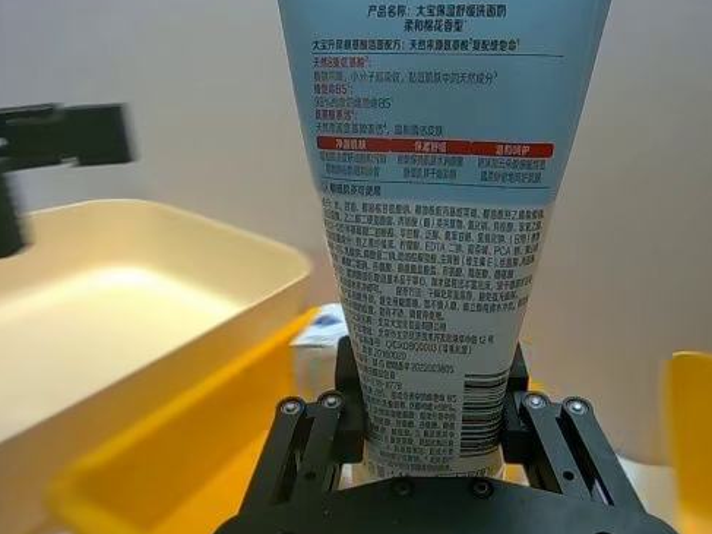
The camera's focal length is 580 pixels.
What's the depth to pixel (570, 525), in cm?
Looks like 11.1 cm.
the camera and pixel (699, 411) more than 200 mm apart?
Yes
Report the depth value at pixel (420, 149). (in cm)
10.8 cm, roughly.
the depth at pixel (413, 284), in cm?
Estimated at 13.1 cm.
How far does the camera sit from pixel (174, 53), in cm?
53.5 cm or so.
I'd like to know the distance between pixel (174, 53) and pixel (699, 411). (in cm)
51.9 cm
